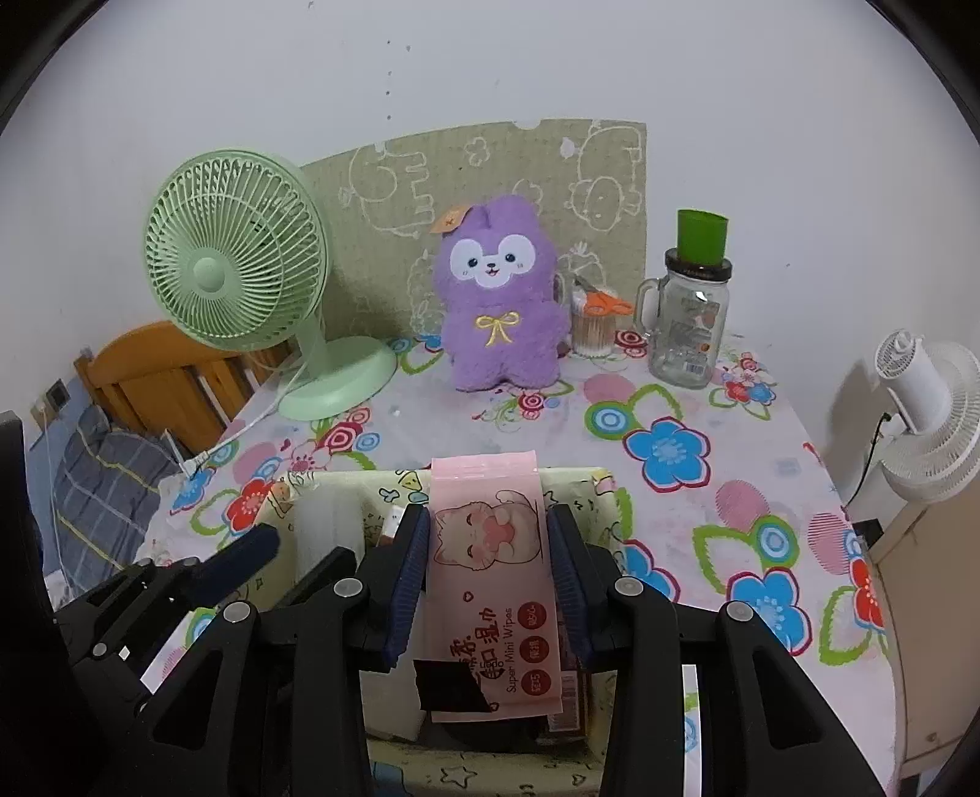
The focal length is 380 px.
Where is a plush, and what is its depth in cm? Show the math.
Pixel: (505, 325)
Edge pixels: (443, 302), (553, 287)
Size in pixels = sqrt((553 - 443)^2 + (302 - 287)^2) = 111 px
Real size ≈ 11.9 cm
Distance = focal length * real size / size in pixels = 380 * 11.9 / 111 = 40.7 cm
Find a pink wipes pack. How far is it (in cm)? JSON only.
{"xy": [488, 574], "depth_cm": 11.0}
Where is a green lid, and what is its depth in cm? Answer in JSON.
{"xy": [702, 230], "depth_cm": 27.6}
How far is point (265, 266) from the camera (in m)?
0.269
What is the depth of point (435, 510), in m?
0.124
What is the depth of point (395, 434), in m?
0.379
